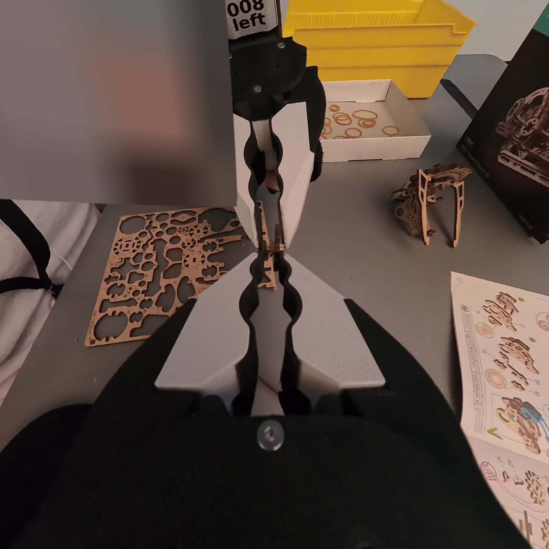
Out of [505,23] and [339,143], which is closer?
[339,143]

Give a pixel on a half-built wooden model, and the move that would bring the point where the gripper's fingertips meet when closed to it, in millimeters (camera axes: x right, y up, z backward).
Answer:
(425, 202), offset (160, 63, -89)

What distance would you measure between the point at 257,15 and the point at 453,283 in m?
0.28

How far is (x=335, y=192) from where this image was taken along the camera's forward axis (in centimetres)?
31.6

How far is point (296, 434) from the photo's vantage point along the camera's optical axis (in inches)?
1.98

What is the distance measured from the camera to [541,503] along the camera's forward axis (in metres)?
0.15

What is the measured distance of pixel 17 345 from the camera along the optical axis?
216 mm

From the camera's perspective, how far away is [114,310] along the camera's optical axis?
22.6cm

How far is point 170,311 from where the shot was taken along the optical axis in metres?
0.23

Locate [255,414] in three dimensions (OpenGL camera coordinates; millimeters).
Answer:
(-15, -112, -184)

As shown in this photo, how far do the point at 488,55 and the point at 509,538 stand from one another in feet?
2.94

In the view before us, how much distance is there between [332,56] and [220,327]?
0.51 metres

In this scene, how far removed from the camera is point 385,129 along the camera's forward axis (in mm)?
392

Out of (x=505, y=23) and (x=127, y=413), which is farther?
(x=505, y=23)

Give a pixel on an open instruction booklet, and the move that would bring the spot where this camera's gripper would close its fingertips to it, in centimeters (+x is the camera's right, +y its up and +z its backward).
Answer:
(505,371), offset (19.3, -9.4, -3.8)

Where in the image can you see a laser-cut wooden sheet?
(166, 273)

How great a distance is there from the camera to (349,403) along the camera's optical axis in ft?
0.20

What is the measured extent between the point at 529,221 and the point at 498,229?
31 mm

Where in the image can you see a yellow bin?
[371,44]

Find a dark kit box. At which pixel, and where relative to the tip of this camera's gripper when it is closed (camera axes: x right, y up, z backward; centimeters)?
(511,142), offset (29.3, 14.9, -13.0)

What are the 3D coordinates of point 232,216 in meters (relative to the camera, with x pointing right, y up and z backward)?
(-0.053, 0.073, -0.293)
